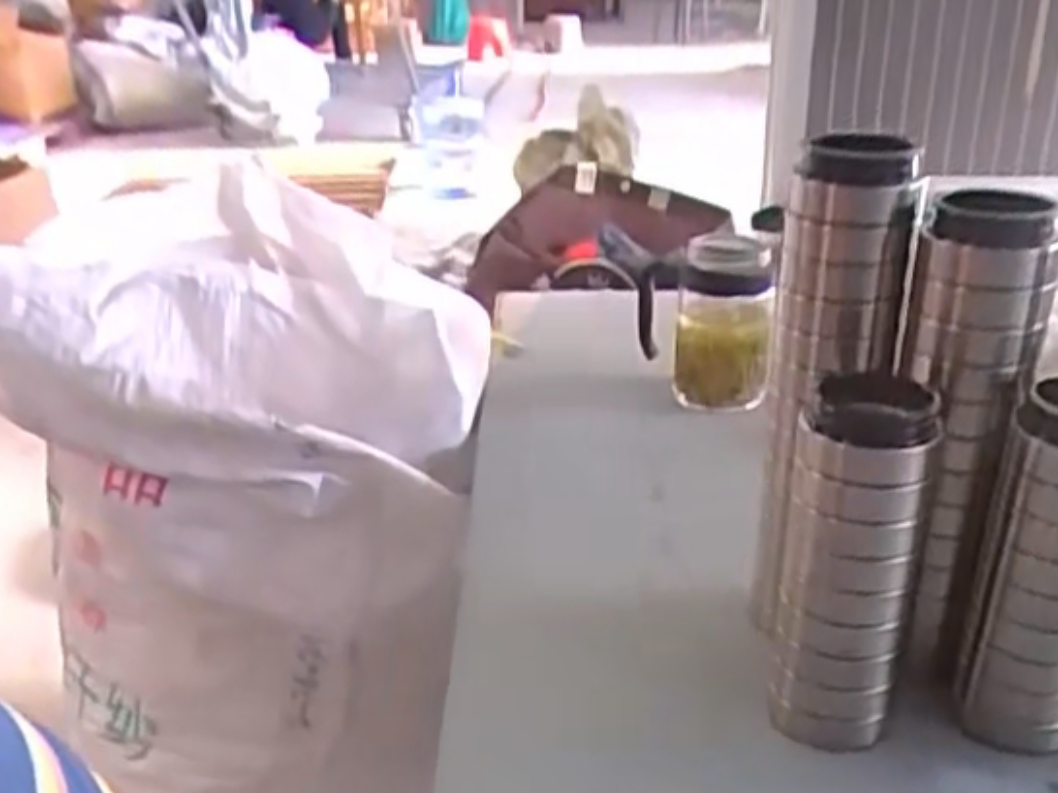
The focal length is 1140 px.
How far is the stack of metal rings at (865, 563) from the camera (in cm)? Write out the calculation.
Edges: (881, 372), (812, 747)
Real size ≈ 19.4 cm
Size in the image = √((881 - 812)² + (747 - 372)²) = 381 px
Depth = focal length · real size / size in the image = 1140 · 19.4 / 381 = 58.0 cm
